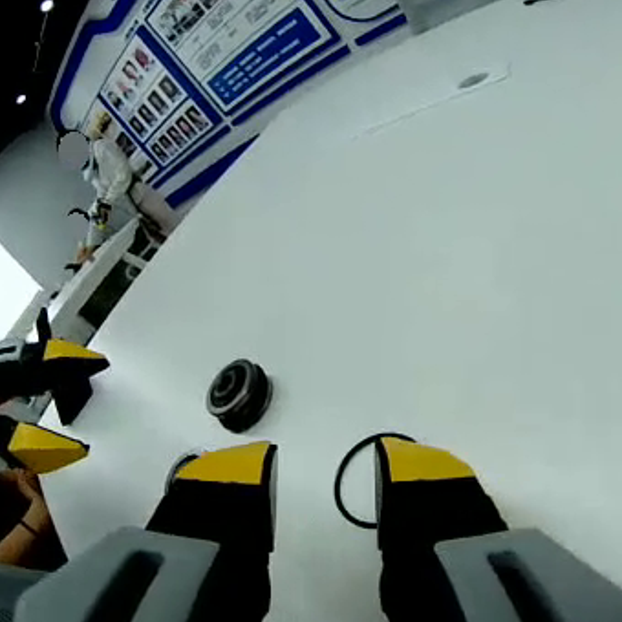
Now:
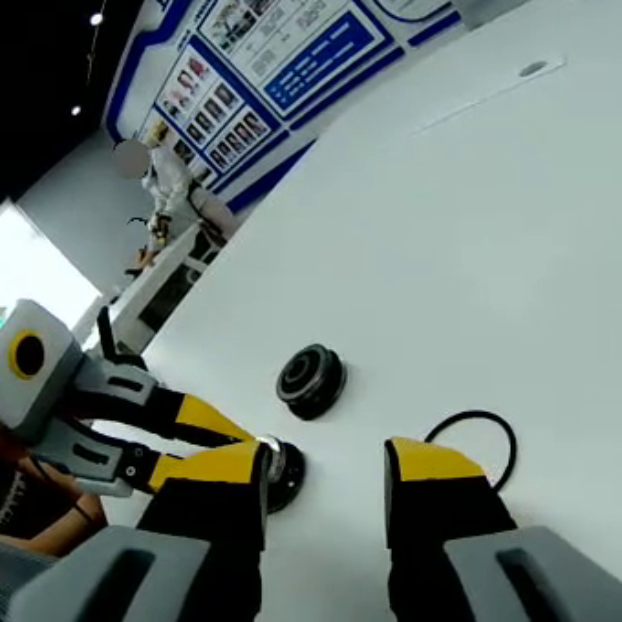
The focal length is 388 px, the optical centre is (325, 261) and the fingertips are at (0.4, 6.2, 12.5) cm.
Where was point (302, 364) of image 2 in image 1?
[230, 379]
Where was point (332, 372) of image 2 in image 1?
[258, 386]
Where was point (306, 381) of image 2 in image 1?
[234, 395]
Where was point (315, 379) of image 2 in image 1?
[242, 394]
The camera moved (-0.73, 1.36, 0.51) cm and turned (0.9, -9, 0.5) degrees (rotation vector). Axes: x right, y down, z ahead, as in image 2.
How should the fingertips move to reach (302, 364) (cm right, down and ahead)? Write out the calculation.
In image 1: (230, 379)
Lens distortion: too large to triangulate
Estimated depth: about 22.5 cm
Right of the camera: about -1.4 cm
Down from the camera: about 6.2 cm
From the fingertips = (right, down, depth) - fingertips = (-1.4, 6.2, 22.5) - (0.4, 6.2, 12.5) = (-1.8, 0.0, 10.0) cm
Between the fingers? no
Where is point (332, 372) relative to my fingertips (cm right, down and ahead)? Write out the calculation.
In image 1: (258, 386)
Lens distortion: too large to triangulate
Estimated depth: about 21.0 cm
Right of the camera: about 0.3 cm
Down from the camera: about 6.2 cm
From the fingertips = (right, down, depth) - fingertips = (0.3, 6.2, 21.0) - (0.4, 6.2, 12.5) = (-0.1, 0.0, 8.5) cm
Between the fingers? no
